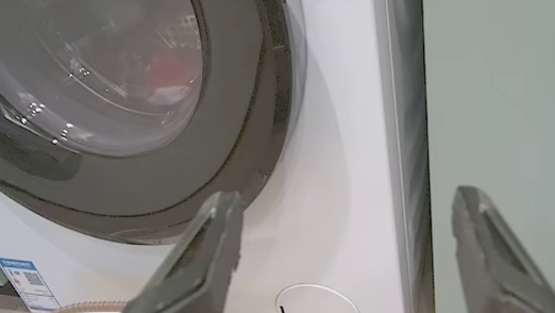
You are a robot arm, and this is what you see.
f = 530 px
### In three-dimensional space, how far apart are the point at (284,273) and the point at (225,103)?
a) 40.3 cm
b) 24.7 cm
b

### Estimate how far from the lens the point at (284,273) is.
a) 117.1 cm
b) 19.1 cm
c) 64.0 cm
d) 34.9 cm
c

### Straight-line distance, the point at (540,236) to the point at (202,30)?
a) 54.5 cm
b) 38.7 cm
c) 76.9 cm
b

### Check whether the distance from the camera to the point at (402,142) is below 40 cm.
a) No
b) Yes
a

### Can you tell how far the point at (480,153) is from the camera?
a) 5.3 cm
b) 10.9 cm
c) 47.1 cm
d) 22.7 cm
c

